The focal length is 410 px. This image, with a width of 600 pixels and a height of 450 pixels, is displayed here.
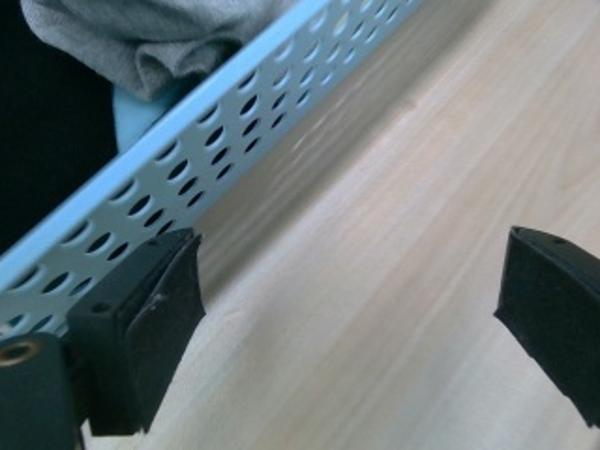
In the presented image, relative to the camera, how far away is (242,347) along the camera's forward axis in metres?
0.162

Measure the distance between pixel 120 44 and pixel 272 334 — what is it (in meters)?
0.131

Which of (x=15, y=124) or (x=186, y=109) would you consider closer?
(x=186, y=109)

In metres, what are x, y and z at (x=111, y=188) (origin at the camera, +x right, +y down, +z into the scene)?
(-0.041, -0.008, 0.089)

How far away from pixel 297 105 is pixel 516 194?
0.365 ft

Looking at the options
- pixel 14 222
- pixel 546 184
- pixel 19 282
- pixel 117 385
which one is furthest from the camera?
pixel 546 184

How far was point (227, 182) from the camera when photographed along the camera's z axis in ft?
0.523

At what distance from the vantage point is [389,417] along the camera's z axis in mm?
159

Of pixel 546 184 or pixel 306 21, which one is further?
pixel 546 184

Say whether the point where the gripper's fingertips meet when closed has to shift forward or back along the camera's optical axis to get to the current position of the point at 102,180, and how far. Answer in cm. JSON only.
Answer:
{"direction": "back", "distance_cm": 2.4}

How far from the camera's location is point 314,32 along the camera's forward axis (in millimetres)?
117

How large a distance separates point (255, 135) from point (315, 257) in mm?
59

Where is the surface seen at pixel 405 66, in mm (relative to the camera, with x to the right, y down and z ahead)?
(53, -79, 200)

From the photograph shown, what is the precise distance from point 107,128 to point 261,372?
121mm

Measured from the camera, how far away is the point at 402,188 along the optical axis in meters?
0.183

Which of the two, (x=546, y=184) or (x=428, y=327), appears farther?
(x=546, y=184)

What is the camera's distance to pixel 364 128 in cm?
18.9

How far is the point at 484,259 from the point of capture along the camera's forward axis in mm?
178

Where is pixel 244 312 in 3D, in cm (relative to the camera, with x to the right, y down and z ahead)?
(-2.2, 3.5, 16.5)

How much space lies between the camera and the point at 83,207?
8.8cm

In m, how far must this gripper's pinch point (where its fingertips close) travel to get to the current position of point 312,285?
0.060

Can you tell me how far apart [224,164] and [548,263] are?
0.099 metres

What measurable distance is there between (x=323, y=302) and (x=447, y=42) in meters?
0.147

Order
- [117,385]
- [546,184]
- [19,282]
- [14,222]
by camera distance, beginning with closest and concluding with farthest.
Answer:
[117,385] → [19,282] → [14,222] → [546,184]

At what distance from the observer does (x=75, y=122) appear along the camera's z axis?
173 millimetres

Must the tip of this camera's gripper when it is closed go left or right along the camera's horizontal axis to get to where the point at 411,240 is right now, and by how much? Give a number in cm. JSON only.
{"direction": "right", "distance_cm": 3.6}

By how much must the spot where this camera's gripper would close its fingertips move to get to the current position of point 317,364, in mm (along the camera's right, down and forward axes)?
(-6, 48, 49)
